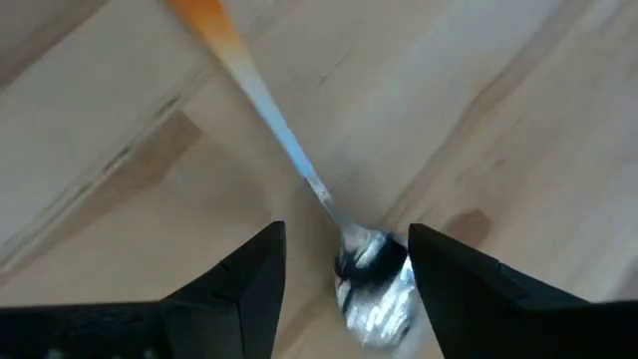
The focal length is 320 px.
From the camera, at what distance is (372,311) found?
0.388 feet

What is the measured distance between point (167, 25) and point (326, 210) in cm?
9.1

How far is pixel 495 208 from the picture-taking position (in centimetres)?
13.3

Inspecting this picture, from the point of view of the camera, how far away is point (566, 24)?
143 millimetres

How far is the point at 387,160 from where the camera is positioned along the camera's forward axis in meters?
0.13

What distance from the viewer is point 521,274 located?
0.229ft

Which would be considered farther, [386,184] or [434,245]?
[386,184]

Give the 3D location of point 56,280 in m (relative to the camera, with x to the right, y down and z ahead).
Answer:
(-0.091, 0.034, 0.108)

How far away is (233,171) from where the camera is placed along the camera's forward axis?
0.12 m

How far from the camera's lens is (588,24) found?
144mm

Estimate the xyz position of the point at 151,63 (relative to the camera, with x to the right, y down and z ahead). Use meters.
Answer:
(-0.064, -0.043, 0.117)

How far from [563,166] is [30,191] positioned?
8.13 inches

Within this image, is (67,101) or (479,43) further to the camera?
(479,43)

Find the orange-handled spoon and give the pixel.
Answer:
(371,271)

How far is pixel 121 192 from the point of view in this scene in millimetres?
113

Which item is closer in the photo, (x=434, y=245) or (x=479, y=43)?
(x=434, y=245)

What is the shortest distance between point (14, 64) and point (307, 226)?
0.383ft
